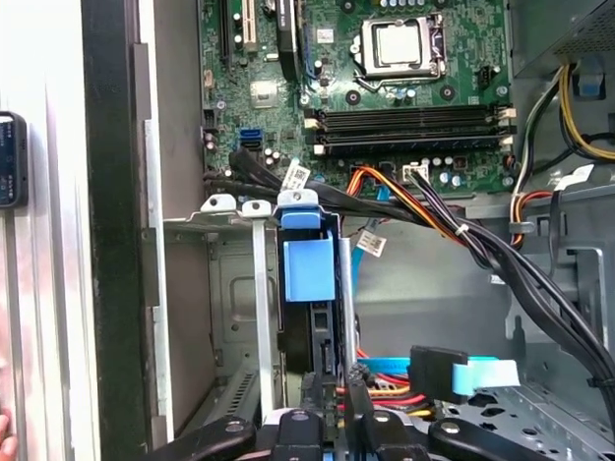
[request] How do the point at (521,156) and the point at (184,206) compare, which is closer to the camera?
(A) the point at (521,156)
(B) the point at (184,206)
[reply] (B) the point at (184,206)
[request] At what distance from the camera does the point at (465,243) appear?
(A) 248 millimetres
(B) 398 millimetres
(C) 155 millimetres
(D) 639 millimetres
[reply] (A) 248 millimetres
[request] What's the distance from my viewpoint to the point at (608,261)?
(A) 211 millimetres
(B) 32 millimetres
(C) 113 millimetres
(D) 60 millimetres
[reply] (A) 211 millimetres
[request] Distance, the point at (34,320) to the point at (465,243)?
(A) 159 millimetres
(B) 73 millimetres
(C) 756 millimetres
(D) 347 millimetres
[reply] (D) 347 millimetres
